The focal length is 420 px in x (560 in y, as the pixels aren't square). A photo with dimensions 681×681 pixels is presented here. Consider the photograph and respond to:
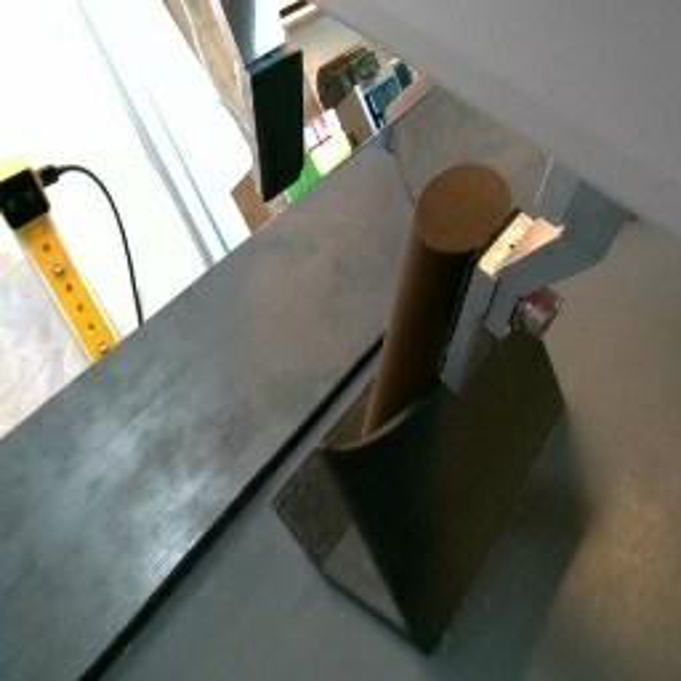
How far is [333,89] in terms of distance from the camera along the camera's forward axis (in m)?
3.001

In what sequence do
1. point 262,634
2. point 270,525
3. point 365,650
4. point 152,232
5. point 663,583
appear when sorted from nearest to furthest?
1. point 663,583
2. point 365,650
3. point 262,634
4. point 270,525
5. point 152,232

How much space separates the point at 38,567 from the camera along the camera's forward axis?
32.2 cm

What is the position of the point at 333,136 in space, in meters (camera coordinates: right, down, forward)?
(0.004, -0.504, 1.351)

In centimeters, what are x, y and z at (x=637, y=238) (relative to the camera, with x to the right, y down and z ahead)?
(20.5, -5.3, 27.8)

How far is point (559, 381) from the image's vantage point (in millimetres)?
223

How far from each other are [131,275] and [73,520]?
26.0 cm

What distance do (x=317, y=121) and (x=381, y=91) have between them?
5.862 ft

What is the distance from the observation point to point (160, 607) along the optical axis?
12.39 inches

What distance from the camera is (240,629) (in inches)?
9.26

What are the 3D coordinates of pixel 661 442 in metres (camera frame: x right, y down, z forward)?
(0.127, 0.029, 0.160)

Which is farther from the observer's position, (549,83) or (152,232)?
(152,232)

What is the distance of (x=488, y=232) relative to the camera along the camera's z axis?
4.76 inches

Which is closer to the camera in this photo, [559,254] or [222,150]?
[559,254]

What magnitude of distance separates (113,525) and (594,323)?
366 millimetres

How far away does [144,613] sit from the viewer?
1.014 feet

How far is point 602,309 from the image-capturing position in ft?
0.802

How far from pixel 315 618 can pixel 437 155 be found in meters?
0.439

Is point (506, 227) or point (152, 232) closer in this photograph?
point (506, 227)

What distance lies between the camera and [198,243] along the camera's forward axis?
56.4cm

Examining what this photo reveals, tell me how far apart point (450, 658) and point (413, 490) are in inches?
1.83

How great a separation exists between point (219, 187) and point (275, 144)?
1.293 ft

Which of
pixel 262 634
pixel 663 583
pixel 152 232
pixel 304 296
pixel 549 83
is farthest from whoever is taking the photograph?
pixel 152 232
